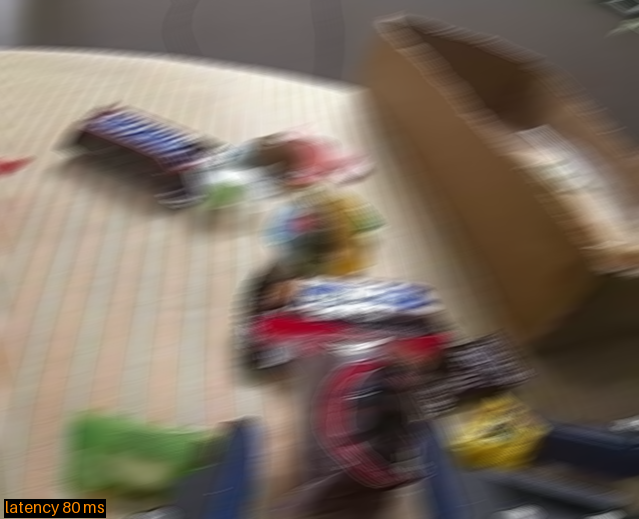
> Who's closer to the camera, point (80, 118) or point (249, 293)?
point (249, 293)
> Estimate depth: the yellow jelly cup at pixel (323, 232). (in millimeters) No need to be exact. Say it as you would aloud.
one hundred eighty-nine millimetres
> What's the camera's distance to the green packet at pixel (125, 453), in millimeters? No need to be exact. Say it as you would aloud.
one hundred seventeen millimetres
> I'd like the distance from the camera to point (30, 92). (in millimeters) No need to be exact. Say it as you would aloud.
two hundred thirty-five millimetres
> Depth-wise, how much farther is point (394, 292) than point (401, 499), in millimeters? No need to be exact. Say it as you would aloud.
seventy-five millimetres
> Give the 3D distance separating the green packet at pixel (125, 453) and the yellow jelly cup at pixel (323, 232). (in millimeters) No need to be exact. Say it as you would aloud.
one hundred twelve millimetres
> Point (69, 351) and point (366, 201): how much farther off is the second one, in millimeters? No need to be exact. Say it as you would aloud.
one hundred five millimetres
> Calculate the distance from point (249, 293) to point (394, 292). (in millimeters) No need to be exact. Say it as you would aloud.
fifty-four millimetres
